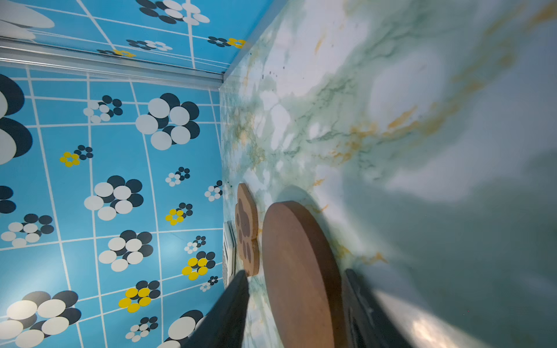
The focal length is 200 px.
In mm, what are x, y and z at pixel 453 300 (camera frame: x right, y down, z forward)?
(48, 37, 58)

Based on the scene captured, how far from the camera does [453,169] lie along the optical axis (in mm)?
57

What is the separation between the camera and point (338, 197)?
103 mm

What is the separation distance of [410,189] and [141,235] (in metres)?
0.687

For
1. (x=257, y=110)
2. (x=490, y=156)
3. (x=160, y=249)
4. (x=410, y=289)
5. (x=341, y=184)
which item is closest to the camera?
(x=490, y=156)

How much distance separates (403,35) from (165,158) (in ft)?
2.011

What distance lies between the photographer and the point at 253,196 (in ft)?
0.827

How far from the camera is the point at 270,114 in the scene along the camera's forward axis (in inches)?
7.21

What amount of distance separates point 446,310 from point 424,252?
0.016 m

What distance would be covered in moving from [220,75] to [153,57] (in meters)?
0.151

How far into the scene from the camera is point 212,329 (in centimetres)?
6.0

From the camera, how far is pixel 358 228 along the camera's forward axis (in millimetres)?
91

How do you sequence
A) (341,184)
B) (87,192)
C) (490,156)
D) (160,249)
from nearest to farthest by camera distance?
(490,156)
(341,184)
(87,192)
(160,249)

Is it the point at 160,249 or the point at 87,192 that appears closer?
the point at 87,192

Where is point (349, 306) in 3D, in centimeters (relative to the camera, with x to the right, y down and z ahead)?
(2.4, 5.6, 8.4)

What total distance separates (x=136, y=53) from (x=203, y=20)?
25.9 cm

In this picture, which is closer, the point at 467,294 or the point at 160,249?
the point at 467,294

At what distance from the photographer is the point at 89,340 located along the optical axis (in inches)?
20.91

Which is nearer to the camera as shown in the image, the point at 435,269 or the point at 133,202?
the point at 435,269

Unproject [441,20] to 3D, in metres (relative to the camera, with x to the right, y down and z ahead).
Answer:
(0.043, -0.041, 0.057)

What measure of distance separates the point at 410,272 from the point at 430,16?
0.263 ft

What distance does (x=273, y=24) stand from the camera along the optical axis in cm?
16.6

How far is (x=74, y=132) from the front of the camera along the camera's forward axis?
44.7 centimetres
